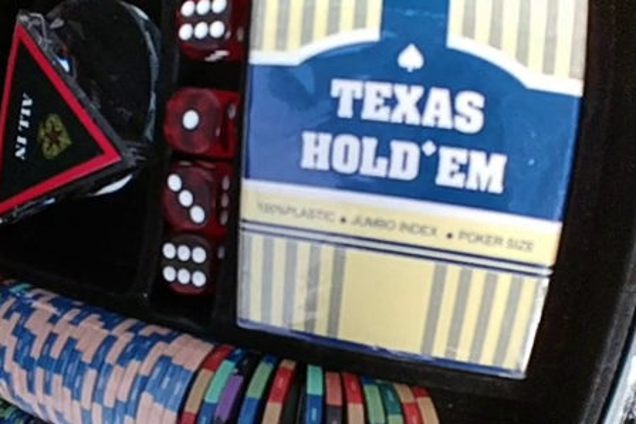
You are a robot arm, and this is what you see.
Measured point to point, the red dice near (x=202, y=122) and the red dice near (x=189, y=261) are 3.3cm apart.
